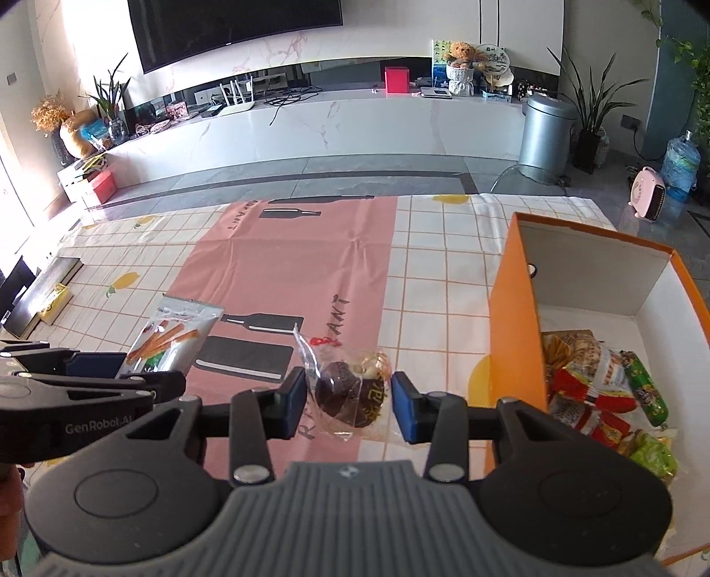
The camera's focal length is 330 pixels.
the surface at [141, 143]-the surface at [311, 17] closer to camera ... surface at [311, 17]
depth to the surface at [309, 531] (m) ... 0.04
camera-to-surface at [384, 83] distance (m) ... 1.58
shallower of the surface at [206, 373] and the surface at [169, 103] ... surface at [206, 373]
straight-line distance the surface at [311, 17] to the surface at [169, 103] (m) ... 1.11
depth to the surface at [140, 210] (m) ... 1.55
